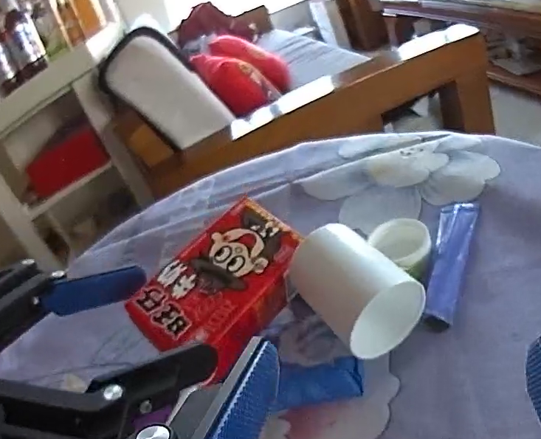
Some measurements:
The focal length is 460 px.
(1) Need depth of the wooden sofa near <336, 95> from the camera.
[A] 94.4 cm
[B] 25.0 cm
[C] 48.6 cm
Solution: A
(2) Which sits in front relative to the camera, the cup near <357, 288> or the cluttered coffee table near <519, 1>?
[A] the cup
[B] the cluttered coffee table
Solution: A
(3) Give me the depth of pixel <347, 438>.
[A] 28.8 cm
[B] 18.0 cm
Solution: B
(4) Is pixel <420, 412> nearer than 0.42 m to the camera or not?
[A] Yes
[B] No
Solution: A
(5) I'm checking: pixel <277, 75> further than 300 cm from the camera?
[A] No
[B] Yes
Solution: A
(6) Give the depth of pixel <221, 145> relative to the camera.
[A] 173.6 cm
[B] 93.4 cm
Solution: B
